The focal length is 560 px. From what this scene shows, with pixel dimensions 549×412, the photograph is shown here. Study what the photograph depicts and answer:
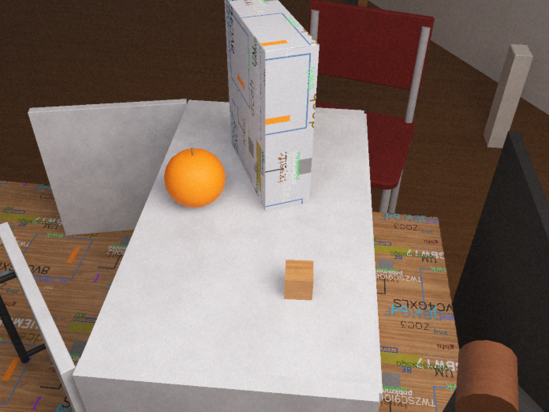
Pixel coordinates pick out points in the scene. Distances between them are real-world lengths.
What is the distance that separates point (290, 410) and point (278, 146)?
287mm

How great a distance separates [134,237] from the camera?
67.2 cm

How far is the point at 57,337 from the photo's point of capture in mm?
562

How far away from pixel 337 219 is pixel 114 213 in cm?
50.2

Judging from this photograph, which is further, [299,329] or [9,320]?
[9,320]

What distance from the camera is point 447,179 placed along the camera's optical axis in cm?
255.3

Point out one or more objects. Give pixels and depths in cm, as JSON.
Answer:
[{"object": "block", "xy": [299, 279], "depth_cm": 58.3}, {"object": "box", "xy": [271, 96], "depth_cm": 60.5}]

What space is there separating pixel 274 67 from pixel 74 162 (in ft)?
1.662

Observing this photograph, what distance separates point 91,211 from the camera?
3.370 ft

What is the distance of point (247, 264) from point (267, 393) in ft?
0.535

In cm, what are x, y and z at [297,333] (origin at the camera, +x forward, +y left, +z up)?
(56.8, -2.3, -12.8)

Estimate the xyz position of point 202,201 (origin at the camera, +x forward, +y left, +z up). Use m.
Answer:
(0.684, 0.087, 0.005)

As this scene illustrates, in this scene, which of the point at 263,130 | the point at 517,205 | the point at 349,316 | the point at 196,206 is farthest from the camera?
the point at 517,205

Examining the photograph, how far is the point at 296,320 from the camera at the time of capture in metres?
0.581

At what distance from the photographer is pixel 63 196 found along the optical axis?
99.6 centimetres

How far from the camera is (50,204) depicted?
112.5 cm

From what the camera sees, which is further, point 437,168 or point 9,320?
point 437,168

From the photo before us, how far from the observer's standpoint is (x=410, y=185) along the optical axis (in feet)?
8.251
